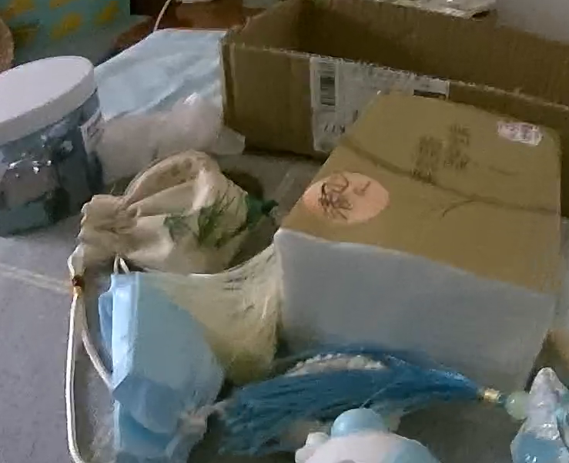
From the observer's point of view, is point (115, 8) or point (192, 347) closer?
point (192, 347)

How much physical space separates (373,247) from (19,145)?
20.5 centimetres

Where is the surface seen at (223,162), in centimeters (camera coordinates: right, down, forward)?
(-3.7, -4.2, 34.5)

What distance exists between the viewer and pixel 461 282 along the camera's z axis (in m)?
0.174

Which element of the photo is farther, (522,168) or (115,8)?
(115,8)

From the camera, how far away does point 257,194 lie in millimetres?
302

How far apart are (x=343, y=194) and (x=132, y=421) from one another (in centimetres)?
10.5

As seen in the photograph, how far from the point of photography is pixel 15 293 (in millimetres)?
269

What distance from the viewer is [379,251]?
0.181 meters

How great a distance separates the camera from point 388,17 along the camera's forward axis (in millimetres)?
401

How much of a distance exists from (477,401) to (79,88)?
25.7 centimetres

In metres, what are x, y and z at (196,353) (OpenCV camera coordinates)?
(-0.030, 0.040, 0.189)

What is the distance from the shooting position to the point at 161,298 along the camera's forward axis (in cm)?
20.3

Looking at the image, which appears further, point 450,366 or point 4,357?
point 4,357

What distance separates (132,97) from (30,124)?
0.177 m

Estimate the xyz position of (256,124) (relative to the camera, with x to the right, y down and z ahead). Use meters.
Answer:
(-0.018, -0.065, 0.342)

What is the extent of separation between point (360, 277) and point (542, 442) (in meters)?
0.079

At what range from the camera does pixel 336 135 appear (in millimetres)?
325

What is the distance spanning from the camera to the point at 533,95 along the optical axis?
1.251ft

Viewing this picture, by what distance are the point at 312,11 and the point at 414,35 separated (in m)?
0.079

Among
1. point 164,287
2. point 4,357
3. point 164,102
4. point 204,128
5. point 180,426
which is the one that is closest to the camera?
point 180,426

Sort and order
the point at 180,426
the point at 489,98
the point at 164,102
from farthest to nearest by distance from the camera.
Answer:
the point at 164,102 > the point at 489,98 > the point at 180,426

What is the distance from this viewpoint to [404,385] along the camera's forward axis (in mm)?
188
